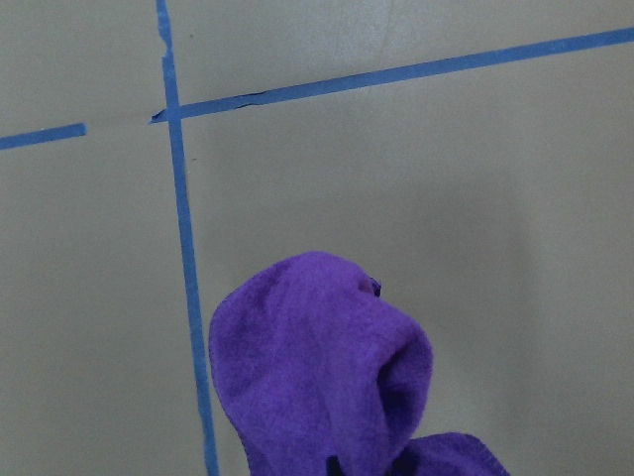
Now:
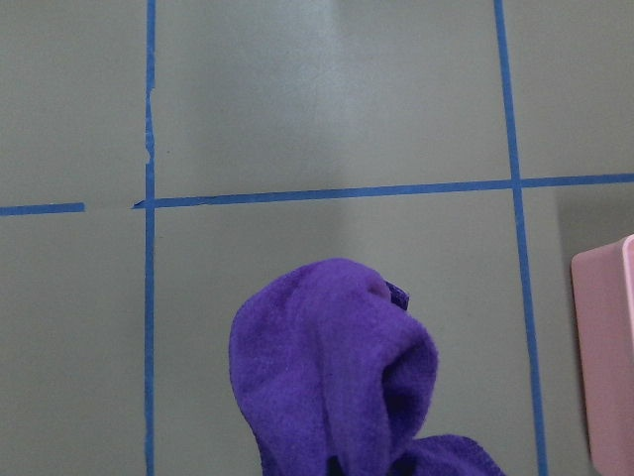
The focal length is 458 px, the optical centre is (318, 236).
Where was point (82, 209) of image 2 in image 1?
[84, 132]
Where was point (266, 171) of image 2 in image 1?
[335, 45]
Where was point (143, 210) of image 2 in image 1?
[165, 124]
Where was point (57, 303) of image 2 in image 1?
[65, 265]
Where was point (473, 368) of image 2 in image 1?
out of view
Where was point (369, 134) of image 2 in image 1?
out of view
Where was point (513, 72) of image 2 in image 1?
out of view
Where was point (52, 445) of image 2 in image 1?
[78, 458]
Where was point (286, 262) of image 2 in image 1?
[378, 176]
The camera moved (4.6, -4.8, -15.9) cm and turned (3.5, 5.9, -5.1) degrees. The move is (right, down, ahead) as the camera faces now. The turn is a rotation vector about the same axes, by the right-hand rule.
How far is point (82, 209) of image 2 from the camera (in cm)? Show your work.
Match in image 1: (84, 132)
Lens distortion: small
With the camera's turn undone = (84, 132) rotated by (-3.5, -5.9, 5.1) degrees = (35, 132)
Parallax in y = 132 - 209 = -77 px
Pixels from centre = 132 - 236 = -104 px
Depth = (focal length · move down - pixels from centre · move ahead) / parallax = (458 · (-4.8) - (-104) · (-15.9)) / (-77) = (-2198.4 - 1653.6) / (-77) = -3852 / (-77) = 50.0 cm
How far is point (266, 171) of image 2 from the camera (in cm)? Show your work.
Match in image 1: (335, 45)
Lens distortion: small
With the camera's turn undone = (335, 45) rotated by (-3.5, -5.9, 5.1) degrees = (303, 77)
Parallax in y = 77 - 171 = -94 px
Pixels from centre = 77 - 236 = -159 px
Depth = (focal length · move down - pixels from centre · move ahead) / parallax = (458 · (-4.8) - (-159) · (-15.9)) / (-94) = (-2198.4 - 2528.1) / (-94) = -4726.5 / (-94) = 50.3 cm
